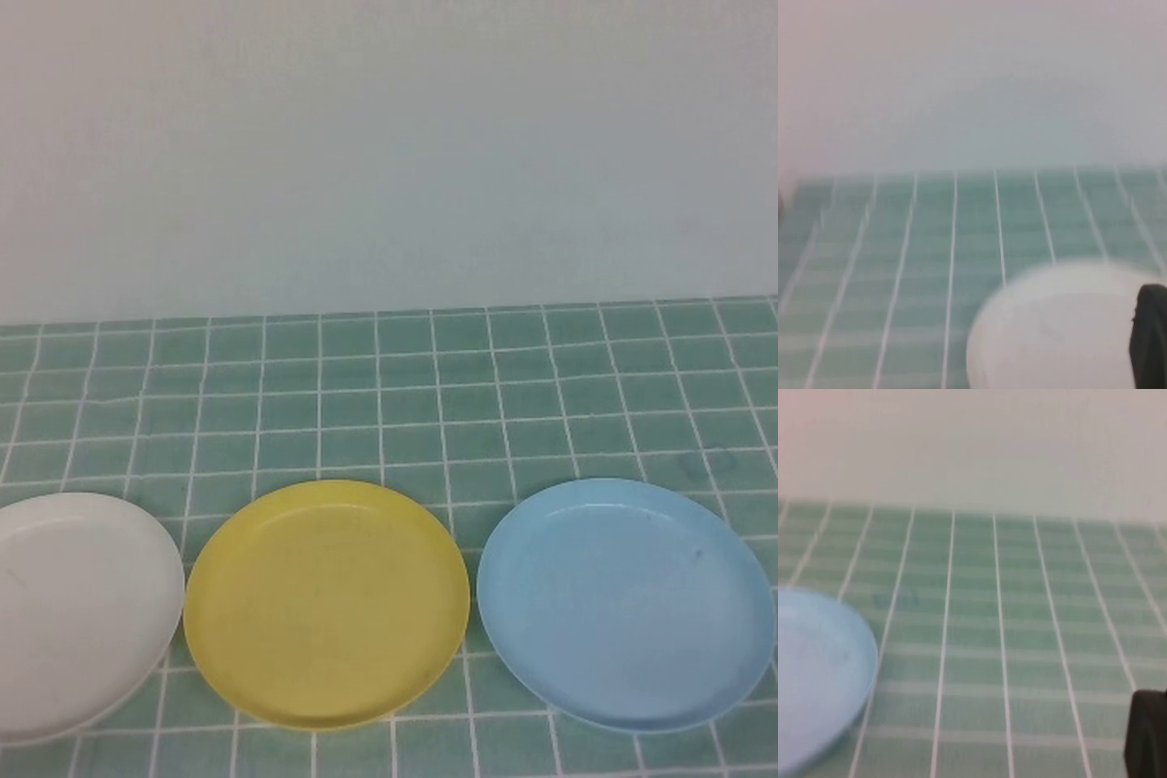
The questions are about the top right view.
The white plate @ <1053, 332> is how far from the camera in centimeters? Format: JSON
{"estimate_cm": 38.6}
Now determine: the spot at <811, 203> or the spot at <803, 283>, which is farther from the camera? Format: JSON
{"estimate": "spot at <811, 203>"}
What's the depth to the spot at <974, 193> in centimeters? Format: JSON
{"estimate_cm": 59.4}
So how far is the white plate @ <1053, 332> from the spot at <829, 37> in centimeters? Format: JSON
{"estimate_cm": 37.2}
Is the spot at <829, 37> at a shallower depth than the spot at <1112, 283>? Format: JSON
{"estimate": false}
Is the spot at <971, 117> less than 100 centimetres away from where the picture was taken? Format: JSON
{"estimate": true}
Straight-line distance, the spot at <803, 283> to the spot at <971, 117> in centimeters? Format: JSON
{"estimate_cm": 26.1}
Range to the spot at <1012, 66> in centimeters? Format: JSON
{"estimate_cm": 55.2}
